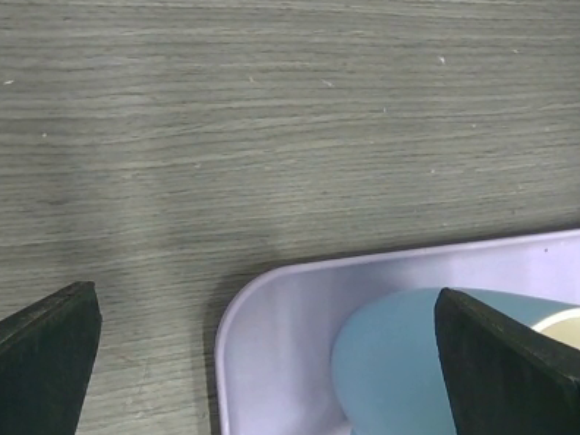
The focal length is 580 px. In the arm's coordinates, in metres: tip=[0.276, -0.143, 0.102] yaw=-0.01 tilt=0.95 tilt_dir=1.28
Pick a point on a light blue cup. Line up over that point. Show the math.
Light blue cup: at (385, 361)
Where the gripper would land: (189, 276)
Gap right in the picture: about 0.059 m
Gap up in the picture: about -0.027 m
Picture right, in the arm's axes = (cos(yaw), sin(yaw)) = (cos(-0.01), sin(-0.01)) = (1.000, -0.010)
Picture up, in the arm's axes = (-sin(yaw), cos(yaw)) = (0.010, 1.000)
Move = gap right * picture right + gap up * picture up = 0.059 * (1.000, -0.010) + (-0.027) * (0.010, 1.000) = (0.059, -0.028) m
Target = tip + move = (0.276, -0.143) + (0.059, -0.028) = (0.335, -0.171) m
Distance to move = sqrt(0.059^2 + (-0.028)^2) = 0.065 m
Lined up before the move (within 0.02 m)? 0.065 >= 0.02, so no
